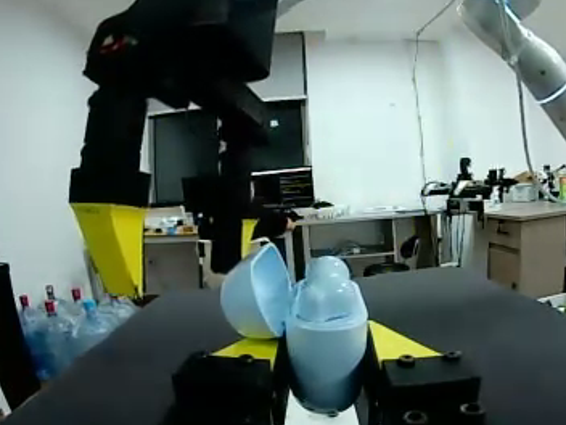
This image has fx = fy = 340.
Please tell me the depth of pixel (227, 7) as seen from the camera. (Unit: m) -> Approx. 0.133 m
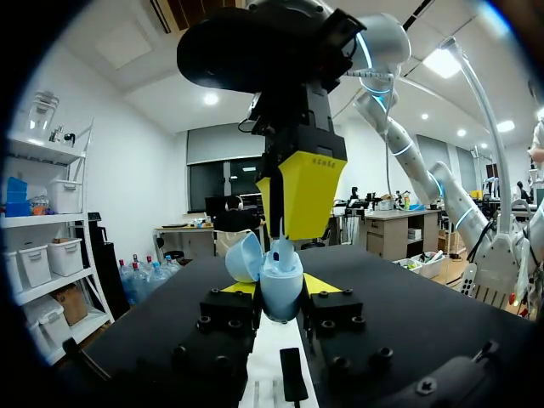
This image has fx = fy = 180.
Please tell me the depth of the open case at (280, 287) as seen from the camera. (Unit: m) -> Approx. 0.087 m
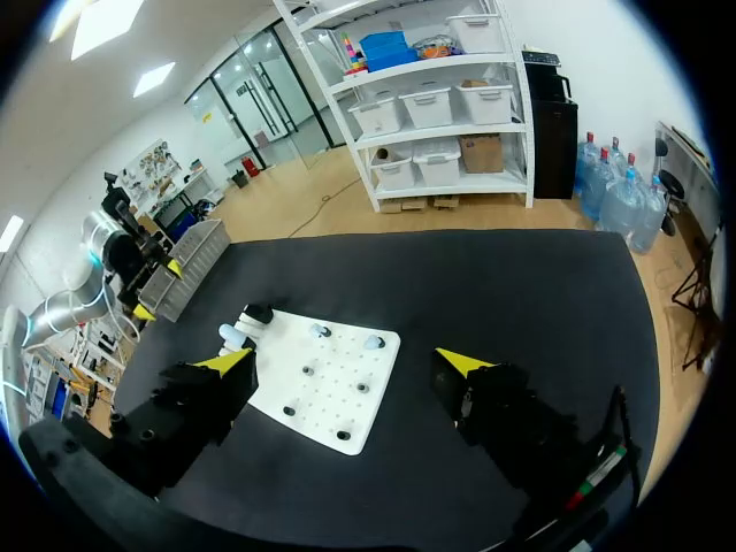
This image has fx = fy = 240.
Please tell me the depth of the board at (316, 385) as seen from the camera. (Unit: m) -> Approx. 0.279 m
